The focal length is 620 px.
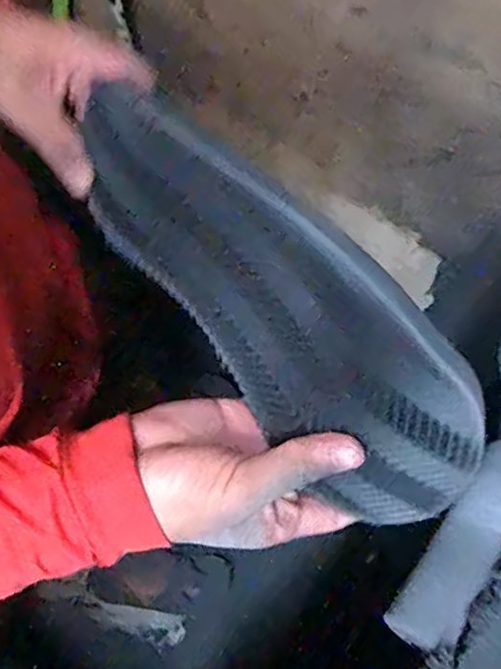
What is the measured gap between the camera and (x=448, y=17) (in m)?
0.671

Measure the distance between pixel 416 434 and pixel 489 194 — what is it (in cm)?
62.3

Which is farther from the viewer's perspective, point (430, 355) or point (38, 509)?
point (38, 509)

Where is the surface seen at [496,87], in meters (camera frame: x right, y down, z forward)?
(0.274, -0.274, 0.699)

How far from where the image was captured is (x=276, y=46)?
0.833 m

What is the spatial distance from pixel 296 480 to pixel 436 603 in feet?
0.254

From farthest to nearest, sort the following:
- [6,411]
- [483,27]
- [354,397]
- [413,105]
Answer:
1. [413,105]
2. [483,27]
3. [6,411]
4. [354,397]

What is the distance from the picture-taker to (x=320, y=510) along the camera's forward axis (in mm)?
335

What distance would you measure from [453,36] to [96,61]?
503 millimetres

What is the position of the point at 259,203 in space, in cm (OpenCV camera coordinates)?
(0.4, -6.1, 28.7)

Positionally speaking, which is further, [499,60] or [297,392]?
[499,60]

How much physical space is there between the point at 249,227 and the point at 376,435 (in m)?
0.115

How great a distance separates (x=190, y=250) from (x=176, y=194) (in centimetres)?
2.9

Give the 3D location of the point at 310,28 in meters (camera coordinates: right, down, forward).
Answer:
(0.076, -0.385, 0.788)

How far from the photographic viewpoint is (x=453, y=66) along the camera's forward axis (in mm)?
714

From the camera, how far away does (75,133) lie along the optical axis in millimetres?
340

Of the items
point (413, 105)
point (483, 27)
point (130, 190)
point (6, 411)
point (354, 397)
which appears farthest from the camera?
point (413, 105)

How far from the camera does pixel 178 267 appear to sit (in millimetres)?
335

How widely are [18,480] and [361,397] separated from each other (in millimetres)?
172

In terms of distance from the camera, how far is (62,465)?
300mm

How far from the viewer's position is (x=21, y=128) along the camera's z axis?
342 millimetres

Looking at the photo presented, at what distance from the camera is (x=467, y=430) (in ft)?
0.907
